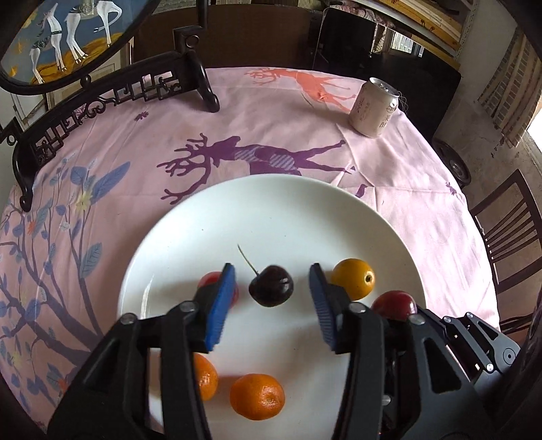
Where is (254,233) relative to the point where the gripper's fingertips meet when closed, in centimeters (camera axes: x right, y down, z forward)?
(-1.4, -1.9, 5.0)

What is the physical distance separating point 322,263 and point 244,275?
0.070 metres

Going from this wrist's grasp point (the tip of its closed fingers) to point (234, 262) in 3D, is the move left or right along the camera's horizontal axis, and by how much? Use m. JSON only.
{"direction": "left", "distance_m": 0.030}

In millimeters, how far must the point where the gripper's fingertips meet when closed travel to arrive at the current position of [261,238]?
53

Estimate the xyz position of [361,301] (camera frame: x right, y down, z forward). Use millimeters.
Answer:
(82, 78, 163)

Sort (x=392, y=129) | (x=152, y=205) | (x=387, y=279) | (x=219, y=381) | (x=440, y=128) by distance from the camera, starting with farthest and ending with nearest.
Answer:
(x=440, y=128) → (x=392, y=129) → (x=152, y=205) → (x=387, y=279) → (x=219, y=381)

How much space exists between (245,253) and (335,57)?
3.566 feet

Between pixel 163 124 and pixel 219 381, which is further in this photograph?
pixel 163 124

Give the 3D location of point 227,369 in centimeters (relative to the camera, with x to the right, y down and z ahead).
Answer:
(-3.3, 11.8, 12.4)

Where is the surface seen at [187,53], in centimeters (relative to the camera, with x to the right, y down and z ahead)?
(-12.9, -24.9, 23.2)

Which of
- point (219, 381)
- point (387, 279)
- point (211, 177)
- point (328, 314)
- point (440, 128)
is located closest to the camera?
point (328, 314)

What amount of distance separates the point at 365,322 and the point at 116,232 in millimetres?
217

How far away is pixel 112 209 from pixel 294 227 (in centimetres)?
19.3

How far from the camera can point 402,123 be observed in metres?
0.341

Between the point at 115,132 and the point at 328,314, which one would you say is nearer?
the point at 328,314

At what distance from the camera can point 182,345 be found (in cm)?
5.2

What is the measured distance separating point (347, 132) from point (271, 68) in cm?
25.5

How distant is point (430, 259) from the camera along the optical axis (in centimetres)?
19.6

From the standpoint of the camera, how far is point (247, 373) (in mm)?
125

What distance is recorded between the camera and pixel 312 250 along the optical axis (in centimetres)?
18.3

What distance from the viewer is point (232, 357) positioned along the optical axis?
0.428ft

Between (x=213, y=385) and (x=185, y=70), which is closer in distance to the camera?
(x=213, y=385)

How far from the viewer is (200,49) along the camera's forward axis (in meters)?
0.667

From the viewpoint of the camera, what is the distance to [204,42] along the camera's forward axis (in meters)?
0.641

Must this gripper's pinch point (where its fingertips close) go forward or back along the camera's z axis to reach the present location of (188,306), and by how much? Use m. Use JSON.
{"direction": "back", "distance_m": 0.056}

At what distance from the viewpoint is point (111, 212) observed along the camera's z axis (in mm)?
175

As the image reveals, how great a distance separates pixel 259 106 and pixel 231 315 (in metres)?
0.292
